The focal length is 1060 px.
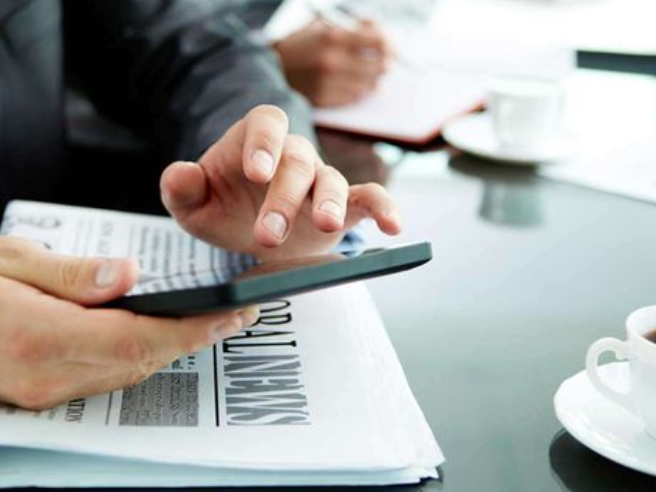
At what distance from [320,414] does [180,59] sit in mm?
705

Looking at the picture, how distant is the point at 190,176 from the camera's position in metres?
0.81

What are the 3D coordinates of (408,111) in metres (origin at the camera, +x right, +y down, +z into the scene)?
(0.09, -0.16, 1.24)

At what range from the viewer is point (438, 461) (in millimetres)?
562

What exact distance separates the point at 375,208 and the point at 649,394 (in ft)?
0.80

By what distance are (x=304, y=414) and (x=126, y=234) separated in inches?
12.3

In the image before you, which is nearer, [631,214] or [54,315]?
[54,315]

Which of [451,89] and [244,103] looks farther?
[451,89]

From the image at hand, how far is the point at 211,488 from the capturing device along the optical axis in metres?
0.54

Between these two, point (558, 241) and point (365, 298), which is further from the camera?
point (558, 241)

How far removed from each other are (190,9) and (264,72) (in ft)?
0.56

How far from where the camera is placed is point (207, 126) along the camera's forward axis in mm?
1077

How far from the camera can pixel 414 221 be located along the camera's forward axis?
3.15ft

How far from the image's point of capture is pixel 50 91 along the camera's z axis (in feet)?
3.98

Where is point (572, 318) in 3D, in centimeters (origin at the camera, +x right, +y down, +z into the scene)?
(18, 5, 78)

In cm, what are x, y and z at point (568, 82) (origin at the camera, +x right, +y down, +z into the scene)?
(31, -21, 140)

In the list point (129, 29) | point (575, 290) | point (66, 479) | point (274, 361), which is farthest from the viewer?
point (129, 29)

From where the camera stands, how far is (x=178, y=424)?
22.5 inches

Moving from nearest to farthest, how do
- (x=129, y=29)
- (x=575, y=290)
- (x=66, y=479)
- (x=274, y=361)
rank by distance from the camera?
(x=66, y=479)
(x=274, y=361)
(x=575, y=290)
(x=129, y=29)

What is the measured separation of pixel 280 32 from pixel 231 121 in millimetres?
607

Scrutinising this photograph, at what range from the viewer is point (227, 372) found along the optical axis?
629mm

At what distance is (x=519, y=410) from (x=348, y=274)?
170mm

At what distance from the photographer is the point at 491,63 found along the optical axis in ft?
4.56
